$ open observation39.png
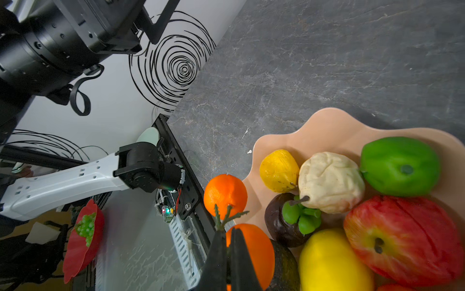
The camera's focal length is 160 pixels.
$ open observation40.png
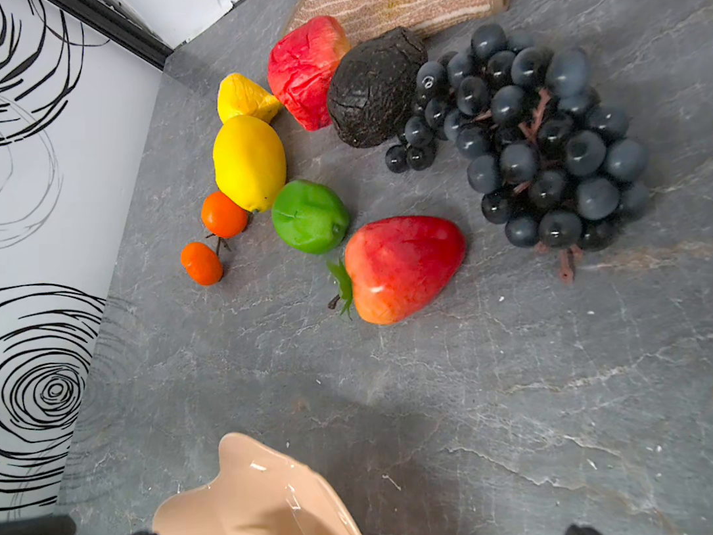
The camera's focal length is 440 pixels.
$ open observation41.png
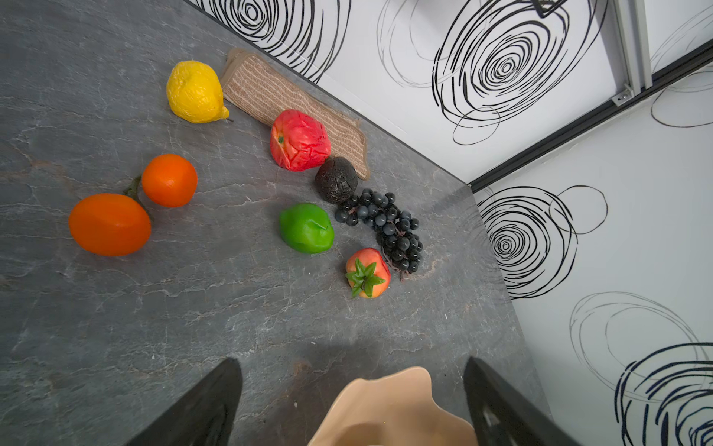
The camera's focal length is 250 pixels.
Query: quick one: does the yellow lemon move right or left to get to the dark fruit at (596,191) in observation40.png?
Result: Right
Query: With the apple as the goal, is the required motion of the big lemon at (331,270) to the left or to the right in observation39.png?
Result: Right
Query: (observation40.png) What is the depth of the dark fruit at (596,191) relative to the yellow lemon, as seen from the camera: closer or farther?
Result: Closer
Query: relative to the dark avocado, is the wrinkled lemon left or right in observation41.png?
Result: Left
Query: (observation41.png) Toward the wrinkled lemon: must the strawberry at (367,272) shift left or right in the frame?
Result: Left
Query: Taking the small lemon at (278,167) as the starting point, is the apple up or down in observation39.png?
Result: Down
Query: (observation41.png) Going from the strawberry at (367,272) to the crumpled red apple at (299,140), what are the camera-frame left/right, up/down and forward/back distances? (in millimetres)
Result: Left: 80 millimeters, up: 147 millimeters, back: 6 millimeters
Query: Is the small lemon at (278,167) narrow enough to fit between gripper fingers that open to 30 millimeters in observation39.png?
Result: No
